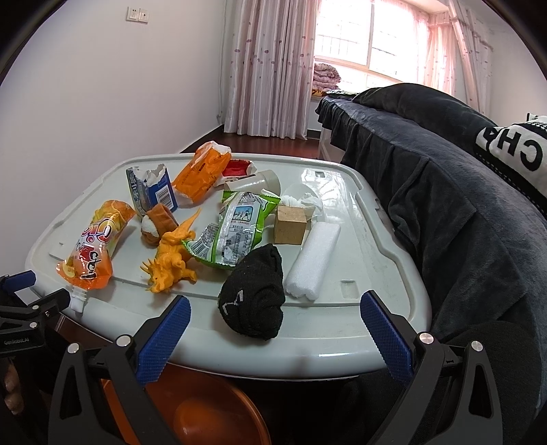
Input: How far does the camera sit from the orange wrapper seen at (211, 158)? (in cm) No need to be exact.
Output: The camera is 32 cm from the orange wrapper seen at (211, 158).
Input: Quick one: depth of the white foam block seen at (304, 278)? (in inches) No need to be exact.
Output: The depth is 8 in.
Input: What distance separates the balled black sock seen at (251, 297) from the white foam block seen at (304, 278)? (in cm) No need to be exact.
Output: Around 7 cm.
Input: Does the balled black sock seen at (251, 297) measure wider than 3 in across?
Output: no
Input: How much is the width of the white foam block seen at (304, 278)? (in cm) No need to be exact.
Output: Maybe 3 cm.
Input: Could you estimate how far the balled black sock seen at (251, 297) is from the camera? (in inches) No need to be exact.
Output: 6 in.
